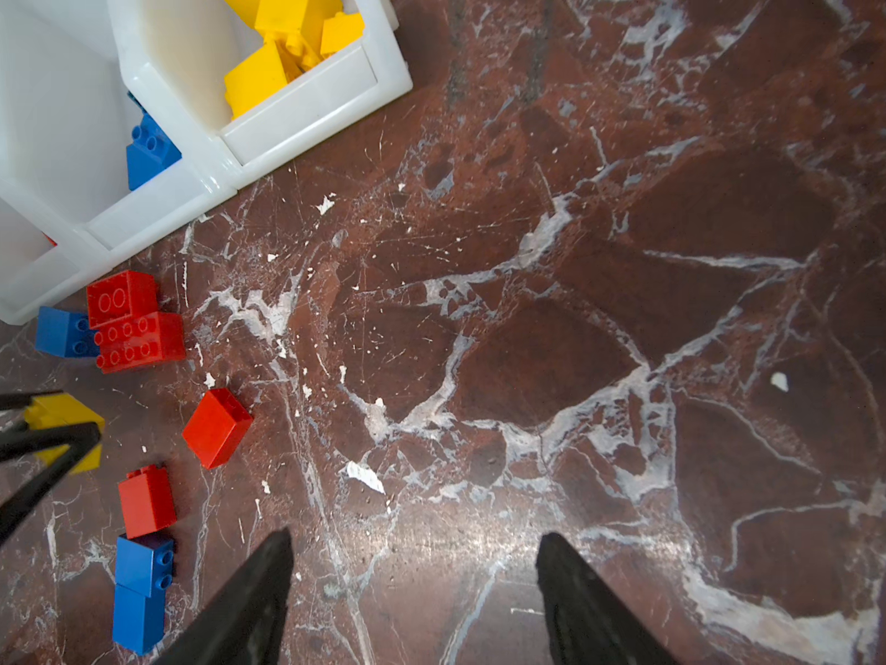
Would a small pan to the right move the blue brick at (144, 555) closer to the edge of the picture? yes
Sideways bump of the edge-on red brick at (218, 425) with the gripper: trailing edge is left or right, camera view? right
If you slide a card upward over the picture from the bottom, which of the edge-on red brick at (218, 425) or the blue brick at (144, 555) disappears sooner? the blue brick
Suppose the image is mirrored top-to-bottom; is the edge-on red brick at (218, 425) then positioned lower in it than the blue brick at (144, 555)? yes
